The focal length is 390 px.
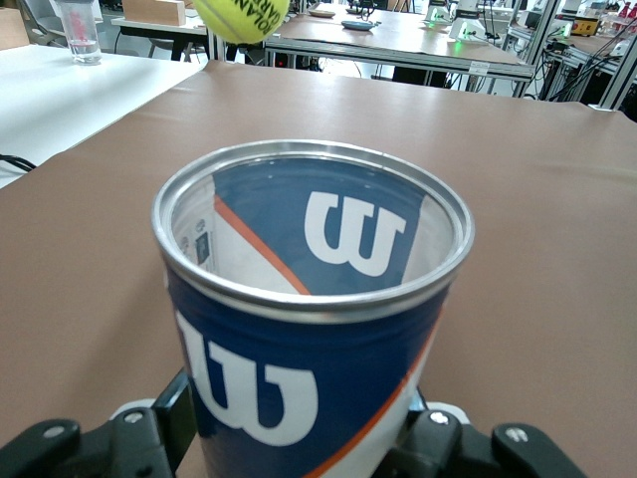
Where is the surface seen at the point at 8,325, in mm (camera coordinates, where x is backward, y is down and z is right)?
(-304, 65, -249)

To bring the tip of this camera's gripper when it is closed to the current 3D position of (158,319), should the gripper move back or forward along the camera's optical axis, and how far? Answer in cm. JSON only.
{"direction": "forward", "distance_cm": 15.9}

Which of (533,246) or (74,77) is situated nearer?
(533,246)

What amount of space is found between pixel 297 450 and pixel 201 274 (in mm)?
55

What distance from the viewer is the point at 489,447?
105 mm

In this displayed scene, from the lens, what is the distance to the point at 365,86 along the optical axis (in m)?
1.078

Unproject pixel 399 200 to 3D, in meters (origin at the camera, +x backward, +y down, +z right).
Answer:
(-0.133, -0.015, 0.027)

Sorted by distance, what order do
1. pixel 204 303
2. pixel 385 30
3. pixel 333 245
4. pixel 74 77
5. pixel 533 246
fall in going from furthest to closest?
1. pixel 385 30
2. pixel 74 77
3. pixel 533 246
4. pixel 333 245
5. pixel 204 303

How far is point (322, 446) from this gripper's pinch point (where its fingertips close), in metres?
0.065

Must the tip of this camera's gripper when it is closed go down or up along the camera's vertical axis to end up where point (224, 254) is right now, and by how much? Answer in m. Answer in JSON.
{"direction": "up", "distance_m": 0.058}

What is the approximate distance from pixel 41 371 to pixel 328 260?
252mm

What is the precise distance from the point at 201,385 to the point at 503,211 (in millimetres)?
520

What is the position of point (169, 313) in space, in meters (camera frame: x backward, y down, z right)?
(-0.330, 0.060, -0.130)

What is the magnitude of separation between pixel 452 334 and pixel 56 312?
0.338 m

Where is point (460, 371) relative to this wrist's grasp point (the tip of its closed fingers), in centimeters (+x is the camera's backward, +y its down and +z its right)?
(-14.1, 4.0, 12.1)

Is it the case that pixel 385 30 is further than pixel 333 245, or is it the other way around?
pixel 385 30

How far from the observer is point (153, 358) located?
0.291 metres

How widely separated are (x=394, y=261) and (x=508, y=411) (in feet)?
0.701

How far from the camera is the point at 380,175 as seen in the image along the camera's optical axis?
0.135 meters

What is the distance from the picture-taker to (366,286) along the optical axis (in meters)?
0.148

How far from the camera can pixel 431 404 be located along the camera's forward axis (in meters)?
0.145

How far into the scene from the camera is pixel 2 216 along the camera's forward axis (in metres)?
0.423

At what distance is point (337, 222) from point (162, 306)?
0.246 m

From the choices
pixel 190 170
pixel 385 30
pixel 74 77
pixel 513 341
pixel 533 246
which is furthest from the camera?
pixel 385 30

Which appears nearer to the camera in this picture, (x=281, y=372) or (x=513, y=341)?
(x=281, y=372)

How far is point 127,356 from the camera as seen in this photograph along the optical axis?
0.953 ft

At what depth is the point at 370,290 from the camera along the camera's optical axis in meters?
0.148
